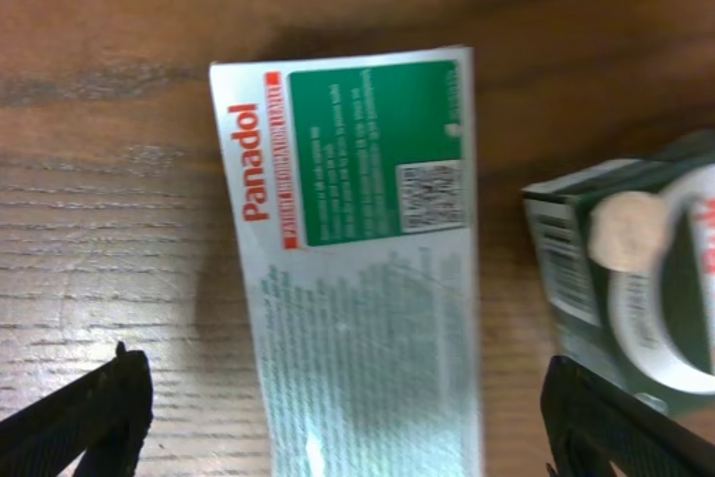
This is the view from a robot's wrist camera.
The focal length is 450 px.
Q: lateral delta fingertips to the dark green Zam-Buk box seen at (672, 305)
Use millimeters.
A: Right: 75 mm
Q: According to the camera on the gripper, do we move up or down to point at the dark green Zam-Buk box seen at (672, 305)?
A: Up
